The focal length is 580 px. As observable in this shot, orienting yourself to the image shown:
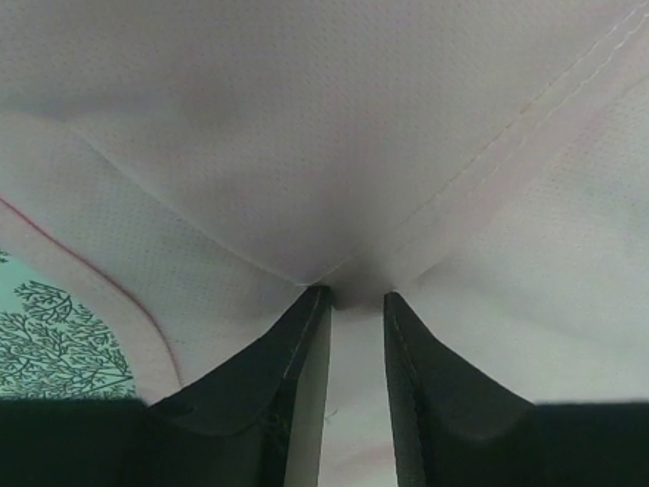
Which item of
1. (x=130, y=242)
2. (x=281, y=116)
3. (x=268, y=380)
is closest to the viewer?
(x=268, y=380)

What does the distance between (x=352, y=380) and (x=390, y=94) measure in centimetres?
9.5

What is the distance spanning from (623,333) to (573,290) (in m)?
0.028

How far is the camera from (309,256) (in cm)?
14.0

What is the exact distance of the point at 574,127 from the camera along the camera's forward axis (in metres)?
0.113

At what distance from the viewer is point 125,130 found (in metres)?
0.116

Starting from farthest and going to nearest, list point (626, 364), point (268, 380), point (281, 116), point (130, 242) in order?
point (626, 364)
point (130, 242)
point (281, 116)
point (268, 380)

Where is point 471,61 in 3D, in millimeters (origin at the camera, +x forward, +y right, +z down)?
(104, 27, -33)

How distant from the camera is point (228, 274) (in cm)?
14.5

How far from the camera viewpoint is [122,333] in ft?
0.533

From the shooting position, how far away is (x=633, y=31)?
3.87 inches

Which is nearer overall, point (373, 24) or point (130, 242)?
point (373, 24)

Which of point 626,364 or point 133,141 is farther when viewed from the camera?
point 626,364

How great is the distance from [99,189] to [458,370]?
8.6 cm

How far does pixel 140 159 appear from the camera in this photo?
4.77 inches

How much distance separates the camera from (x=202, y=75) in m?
0.106

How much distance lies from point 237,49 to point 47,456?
0.084 meters

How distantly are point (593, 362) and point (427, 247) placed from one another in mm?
74

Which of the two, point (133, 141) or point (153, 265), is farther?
point (153, 265)

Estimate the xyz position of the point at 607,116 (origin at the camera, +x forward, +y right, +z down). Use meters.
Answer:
(0.111, 0.057, -0.025)

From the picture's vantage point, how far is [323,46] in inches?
4.05

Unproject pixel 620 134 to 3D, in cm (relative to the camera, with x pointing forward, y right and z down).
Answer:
(11.4, 6.1, -2.2)

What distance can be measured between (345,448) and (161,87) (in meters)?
0.142
